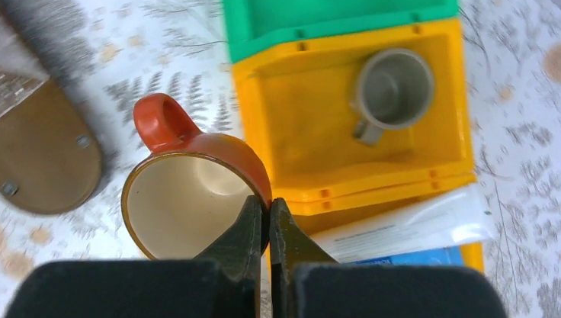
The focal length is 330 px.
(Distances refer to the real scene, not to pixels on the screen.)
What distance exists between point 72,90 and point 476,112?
0.40 m

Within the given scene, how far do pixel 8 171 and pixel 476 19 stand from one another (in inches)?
18.36

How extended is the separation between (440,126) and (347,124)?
0.08 m

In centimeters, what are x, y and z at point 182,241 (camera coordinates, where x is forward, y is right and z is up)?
(15.6, -4.7, -3.9)

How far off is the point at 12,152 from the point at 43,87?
0.211 ft

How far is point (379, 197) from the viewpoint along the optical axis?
260 millimetres

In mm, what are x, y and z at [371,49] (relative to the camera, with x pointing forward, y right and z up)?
(263, 71, 86)

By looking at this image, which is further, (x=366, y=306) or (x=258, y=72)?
(x=258, y=72)

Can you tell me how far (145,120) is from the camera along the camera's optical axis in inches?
4.98

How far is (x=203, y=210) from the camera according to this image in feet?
0.54

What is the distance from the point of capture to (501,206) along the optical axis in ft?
1.17

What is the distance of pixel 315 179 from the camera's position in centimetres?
28.1

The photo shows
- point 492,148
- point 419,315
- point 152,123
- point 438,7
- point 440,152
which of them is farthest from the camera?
point 492,148

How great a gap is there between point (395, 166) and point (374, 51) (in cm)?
9.6

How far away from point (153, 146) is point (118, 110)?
0.21 metres

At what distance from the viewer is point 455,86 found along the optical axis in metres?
0.26

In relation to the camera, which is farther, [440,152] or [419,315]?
[440,152]

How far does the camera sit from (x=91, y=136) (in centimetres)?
28.4

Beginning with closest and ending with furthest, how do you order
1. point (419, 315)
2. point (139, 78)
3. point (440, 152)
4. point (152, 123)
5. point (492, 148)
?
point (419, 315)
point (152, 123)
point (440, 152)
point (139, 78)
point (492, 148)

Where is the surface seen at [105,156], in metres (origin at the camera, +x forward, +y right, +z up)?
(0.312, -0.170, 0.002)

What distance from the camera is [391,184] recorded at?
0.26m

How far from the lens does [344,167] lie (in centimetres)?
30.8

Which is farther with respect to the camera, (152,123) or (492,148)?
(492,148)
